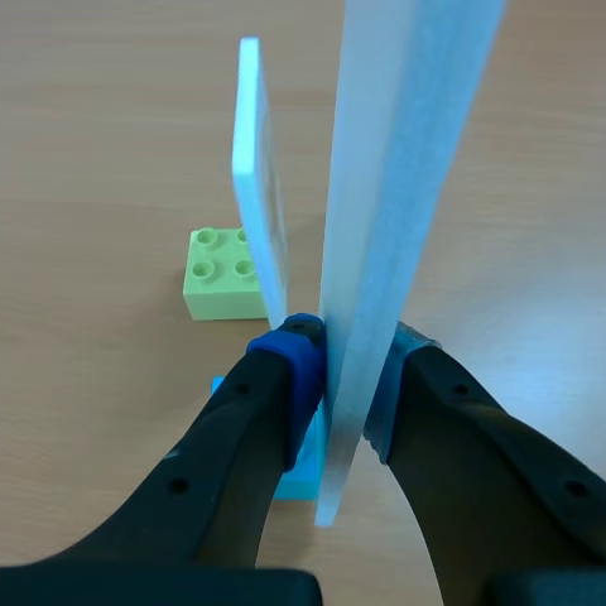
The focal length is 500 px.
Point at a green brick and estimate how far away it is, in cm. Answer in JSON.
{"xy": [222, 287], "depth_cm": 18.4}
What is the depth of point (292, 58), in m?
0.300
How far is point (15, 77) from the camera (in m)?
0.293
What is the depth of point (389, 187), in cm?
5.7
